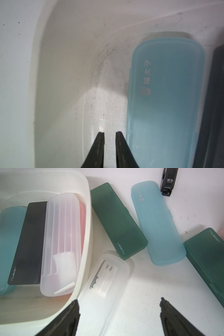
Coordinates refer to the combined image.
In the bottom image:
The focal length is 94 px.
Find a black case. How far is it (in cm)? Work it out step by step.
Pixel: (26, 243)
Edges: (23, 284), (30, 202)
Span in pixels = √((30 - 23)² + (284 - 202)²) = 82 px
True span ≈ 19.6 cm
Distance from the camera = focal length × true span / span in pixels = 94 × 19.6 / 82 = 22.5 cm
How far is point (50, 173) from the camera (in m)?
0.209
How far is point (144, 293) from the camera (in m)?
0.199
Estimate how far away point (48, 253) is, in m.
0.193
